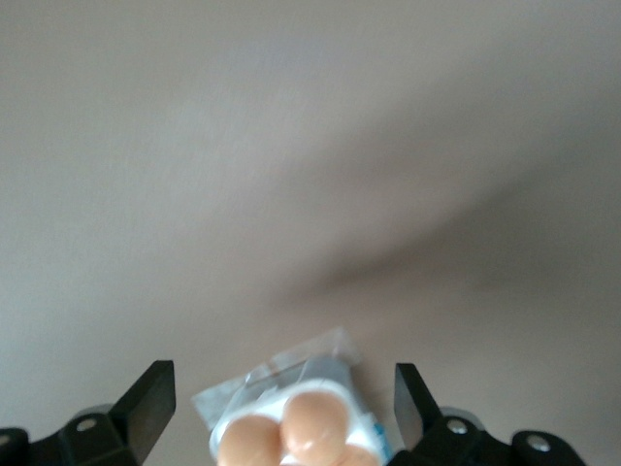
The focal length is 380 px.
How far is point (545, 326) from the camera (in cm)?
24.2
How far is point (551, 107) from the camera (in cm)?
21.1
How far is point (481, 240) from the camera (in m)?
0.233
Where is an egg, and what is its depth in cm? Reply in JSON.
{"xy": [315, 417], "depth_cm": 21.9}
